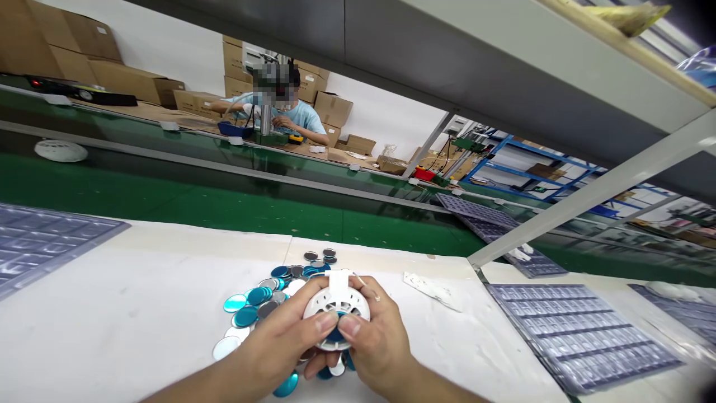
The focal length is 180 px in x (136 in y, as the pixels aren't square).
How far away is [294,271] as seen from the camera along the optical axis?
312mm

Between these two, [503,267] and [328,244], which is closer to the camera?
[328,244]

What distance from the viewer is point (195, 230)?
344mm

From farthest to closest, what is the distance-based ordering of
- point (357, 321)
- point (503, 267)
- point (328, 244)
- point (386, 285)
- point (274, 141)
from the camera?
point (274, 141)
point (503, 267)
point (328, 244)
point (386, 285)
point (357, 321)

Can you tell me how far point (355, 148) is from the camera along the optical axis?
8.623 ft

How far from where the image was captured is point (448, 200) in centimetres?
82.6

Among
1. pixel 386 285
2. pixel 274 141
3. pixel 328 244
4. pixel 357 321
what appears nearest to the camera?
pixel 357 321

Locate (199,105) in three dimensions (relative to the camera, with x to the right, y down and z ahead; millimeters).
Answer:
(-1741, -1409, 1936)

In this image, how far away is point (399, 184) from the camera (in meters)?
1.063

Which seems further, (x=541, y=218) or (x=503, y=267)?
(x=503, y=267)

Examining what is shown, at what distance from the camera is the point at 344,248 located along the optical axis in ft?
1.324

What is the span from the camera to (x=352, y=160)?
3.344ft

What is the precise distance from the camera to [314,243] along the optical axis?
1.276 ft

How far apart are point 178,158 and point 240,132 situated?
1.290ft

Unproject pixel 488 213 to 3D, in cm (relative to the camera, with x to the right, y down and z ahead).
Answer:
(61.9, 7.8, 83.3)

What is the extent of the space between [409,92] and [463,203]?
0.679 meters

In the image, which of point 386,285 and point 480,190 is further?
point 480,190

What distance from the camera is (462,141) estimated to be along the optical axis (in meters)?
1.008

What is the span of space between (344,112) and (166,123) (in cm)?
184.7

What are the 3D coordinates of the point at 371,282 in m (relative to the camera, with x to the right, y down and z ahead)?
(0.017, 0.123, 0.203)

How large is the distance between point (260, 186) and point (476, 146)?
1266mm

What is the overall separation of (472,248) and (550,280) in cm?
22.4

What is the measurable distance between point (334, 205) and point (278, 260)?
0.714 metres
